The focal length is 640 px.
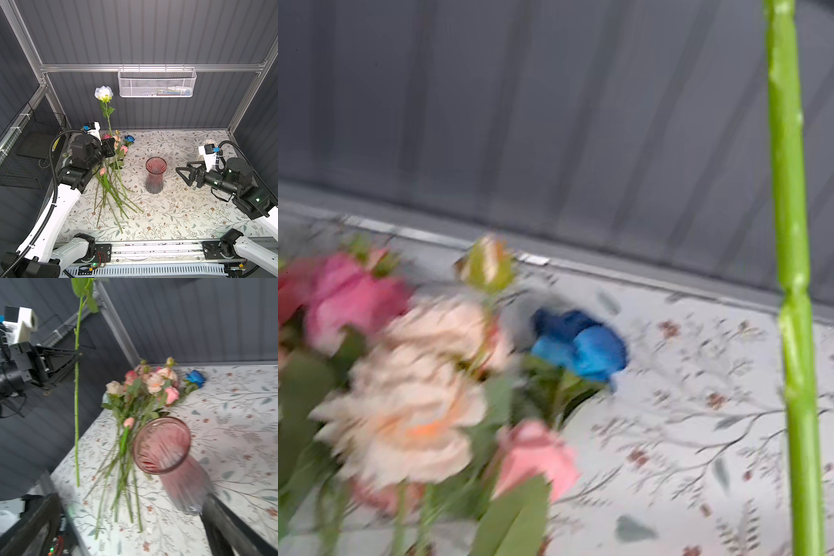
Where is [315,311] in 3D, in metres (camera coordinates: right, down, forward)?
(-0.122, 0.019, 0.433)

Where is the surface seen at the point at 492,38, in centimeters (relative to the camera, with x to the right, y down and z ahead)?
(-3.6, -15.5, 50.3)

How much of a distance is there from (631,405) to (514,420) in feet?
0.36

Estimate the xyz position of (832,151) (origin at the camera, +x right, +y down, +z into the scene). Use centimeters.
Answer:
(23.9, -10.8, 53.2)

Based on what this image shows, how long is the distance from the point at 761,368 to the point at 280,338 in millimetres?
357

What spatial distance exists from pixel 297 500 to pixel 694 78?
36.1 centimetres

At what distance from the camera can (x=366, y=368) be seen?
382 mm

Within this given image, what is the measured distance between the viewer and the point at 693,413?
52.8 cm

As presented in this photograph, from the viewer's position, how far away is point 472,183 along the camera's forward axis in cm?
60.0

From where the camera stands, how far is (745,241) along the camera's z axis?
0.62 meters

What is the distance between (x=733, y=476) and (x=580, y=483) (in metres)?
0.12

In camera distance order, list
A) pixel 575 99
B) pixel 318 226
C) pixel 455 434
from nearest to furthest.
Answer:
pixel 455 434, pixel 575 99, pixel 318 226

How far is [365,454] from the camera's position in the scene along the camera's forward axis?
372mm

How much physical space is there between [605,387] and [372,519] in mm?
157

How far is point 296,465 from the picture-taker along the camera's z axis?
0.40 m

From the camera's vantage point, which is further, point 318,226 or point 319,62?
point 318,226

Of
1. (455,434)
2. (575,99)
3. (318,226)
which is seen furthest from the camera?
(318,226)

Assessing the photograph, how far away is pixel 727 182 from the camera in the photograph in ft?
1.87

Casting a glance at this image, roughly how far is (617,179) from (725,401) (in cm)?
20.5

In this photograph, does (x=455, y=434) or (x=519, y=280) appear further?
(x=519, y=280)

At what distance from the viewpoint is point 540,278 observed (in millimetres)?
582

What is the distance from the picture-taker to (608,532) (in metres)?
0.46
